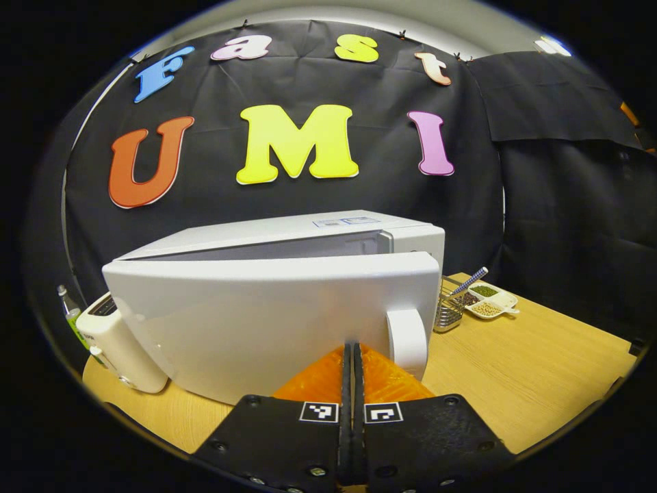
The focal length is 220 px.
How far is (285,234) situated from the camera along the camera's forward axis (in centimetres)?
21.2

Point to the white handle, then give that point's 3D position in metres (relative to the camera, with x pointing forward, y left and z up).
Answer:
[406, 341], at (0.113, -0.045, -0.065)

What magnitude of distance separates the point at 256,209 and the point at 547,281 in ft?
3.872

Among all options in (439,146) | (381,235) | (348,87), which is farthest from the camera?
(439,146)

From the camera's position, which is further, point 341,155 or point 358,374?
point 341,155

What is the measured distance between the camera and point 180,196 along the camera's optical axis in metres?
0.475

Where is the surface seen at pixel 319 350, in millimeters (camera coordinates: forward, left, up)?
(134, 8, -81)

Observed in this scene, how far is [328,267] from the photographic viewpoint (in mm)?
126

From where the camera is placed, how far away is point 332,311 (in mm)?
127

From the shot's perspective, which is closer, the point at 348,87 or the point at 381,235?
the point at 381,235

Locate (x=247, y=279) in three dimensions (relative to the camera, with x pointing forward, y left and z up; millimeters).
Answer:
(120, 48, -21)

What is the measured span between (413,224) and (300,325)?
0.191 m

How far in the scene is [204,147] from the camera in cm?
47.5

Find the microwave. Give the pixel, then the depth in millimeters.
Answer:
(279, 301), 124 millimeters

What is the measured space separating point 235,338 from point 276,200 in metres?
0.487

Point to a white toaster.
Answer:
[118,342]

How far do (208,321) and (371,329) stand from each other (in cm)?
11.1

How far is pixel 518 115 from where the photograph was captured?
0.490m

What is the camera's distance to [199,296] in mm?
121

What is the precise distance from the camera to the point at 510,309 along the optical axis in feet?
1.140
